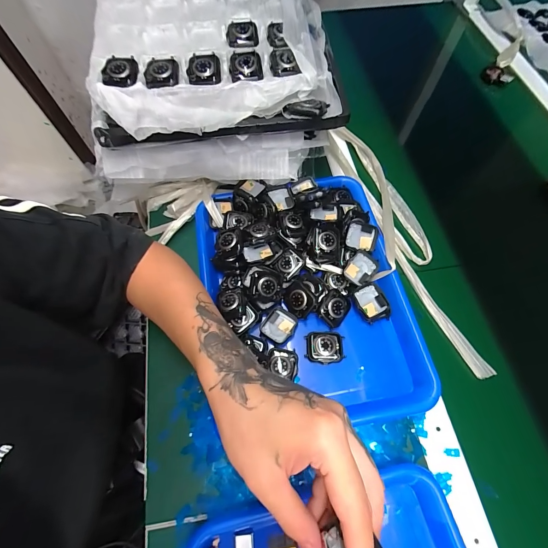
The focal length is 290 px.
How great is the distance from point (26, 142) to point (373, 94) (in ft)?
3.93

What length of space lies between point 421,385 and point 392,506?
0.12 metres

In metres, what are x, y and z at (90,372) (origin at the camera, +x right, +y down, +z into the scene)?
(-0.191, 0.103, 0.300)

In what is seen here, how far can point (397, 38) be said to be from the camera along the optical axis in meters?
0.78

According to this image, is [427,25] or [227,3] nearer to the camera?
[227,3]

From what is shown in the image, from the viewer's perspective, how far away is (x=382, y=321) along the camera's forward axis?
0.37m

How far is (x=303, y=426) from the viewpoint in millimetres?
167

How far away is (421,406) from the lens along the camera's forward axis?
30.4cm

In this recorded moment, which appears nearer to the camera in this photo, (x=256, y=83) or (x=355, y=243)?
(x=256, y=83)

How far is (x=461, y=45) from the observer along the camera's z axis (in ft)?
2.42

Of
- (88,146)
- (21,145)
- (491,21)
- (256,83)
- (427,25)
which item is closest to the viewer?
(256,83)

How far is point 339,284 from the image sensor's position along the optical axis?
383 mm

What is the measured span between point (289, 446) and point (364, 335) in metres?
0.23

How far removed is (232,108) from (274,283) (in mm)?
213

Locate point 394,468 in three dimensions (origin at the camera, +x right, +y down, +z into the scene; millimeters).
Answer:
(121, 196, 287)

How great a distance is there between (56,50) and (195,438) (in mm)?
1612

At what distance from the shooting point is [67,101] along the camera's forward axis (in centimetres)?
124.8

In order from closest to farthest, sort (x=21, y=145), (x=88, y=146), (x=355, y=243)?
1. (x=355, y=243)
2. (x=21, y=145)
3. (x=88, y=146)

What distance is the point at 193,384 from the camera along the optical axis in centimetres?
34.8

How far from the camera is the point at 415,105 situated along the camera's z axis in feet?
3.07

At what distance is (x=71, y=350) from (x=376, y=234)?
0.38 metres

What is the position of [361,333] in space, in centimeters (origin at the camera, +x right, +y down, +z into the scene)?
(11.1, 7.7, 36.7)

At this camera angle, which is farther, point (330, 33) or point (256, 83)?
point (330, 33)
